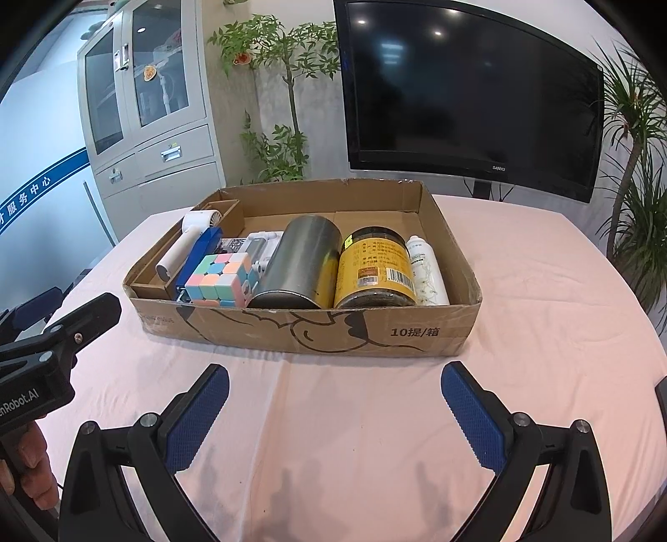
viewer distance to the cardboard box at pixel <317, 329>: 231mm
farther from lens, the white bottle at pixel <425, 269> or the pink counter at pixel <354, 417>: the white bottle
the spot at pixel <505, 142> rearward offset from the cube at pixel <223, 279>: 403mm
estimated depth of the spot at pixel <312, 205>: 504mm
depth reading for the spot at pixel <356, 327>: 224mm
